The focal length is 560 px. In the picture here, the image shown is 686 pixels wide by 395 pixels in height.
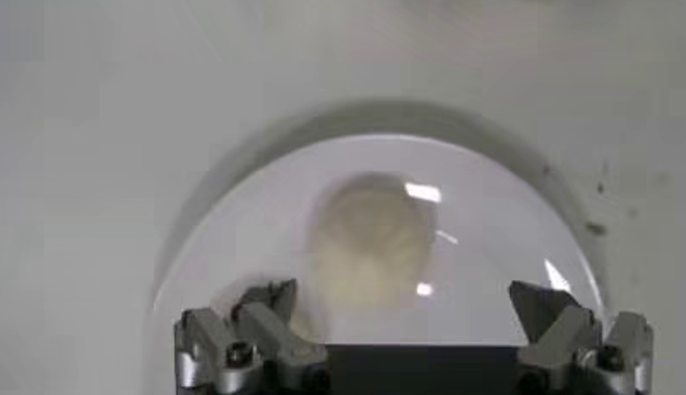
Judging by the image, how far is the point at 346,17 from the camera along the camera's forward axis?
1.274 ft

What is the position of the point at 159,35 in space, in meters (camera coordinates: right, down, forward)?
(-0.125, -0.112, 0.387)

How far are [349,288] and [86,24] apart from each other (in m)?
0.253

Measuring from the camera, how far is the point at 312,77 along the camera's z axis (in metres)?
0.391

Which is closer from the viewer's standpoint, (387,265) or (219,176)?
(387,265)

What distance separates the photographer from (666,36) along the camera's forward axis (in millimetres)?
394

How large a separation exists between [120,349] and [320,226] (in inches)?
6.43

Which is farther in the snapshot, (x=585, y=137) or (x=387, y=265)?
(x=585, y=137)

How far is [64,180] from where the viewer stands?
392mm

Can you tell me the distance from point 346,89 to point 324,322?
6.45 inches

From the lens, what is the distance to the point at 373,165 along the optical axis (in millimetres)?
377

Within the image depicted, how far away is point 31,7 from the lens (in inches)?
15.10

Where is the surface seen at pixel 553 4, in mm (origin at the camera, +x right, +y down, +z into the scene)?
(154, -141, 390)

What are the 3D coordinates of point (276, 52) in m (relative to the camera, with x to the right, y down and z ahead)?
(-0.046, -0.102, 0.389)

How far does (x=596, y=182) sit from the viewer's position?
1.317 feet

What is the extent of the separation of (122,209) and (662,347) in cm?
40.7

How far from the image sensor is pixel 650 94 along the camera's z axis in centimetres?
39.7

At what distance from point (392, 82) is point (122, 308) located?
9.59 inches

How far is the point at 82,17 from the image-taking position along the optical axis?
1.262ft

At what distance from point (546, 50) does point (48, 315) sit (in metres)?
0.394
